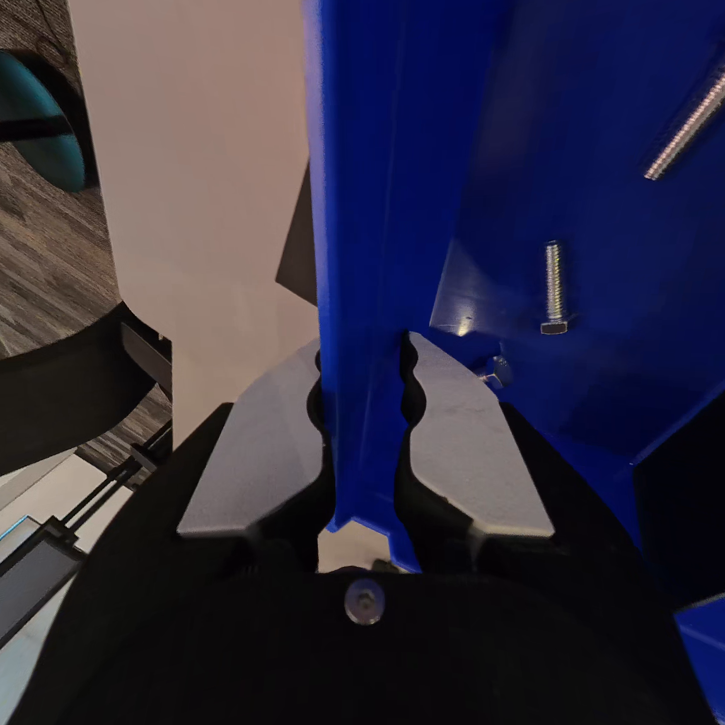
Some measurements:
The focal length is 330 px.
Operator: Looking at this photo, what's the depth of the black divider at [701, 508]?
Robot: It's roughly 13.3 cm from the lens.
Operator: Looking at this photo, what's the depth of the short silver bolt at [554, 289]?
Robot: It's roughly 14.2 cm from the lens.
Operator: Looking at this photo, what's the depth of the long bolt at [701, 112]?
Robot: It's roughly 9.5 cm from the lens.
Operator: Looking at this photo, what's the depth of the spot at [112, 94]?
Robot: It's roughly 18.4 cm from the lens.
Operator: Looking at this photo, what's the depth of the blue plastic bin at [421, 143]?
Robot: It's roughly 9.5 cm from the lens.
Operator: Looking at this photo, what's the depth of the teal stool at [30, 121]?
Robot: It's roughly 105.8 cm from the lens.
